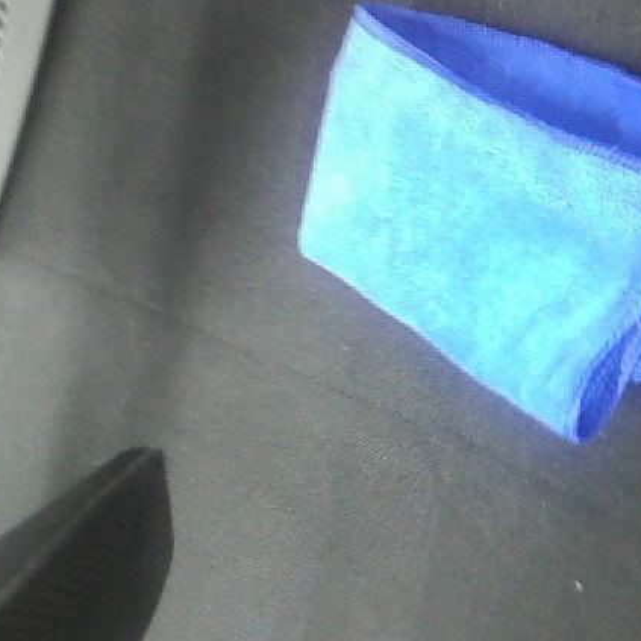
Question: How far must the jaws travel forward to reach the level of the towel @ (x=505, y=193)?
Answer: Approx. 18.1 centimeters.

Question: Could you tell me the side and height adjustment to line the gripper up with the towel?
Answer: 3.7 centimeters to the right / 0.7 centimeters up.

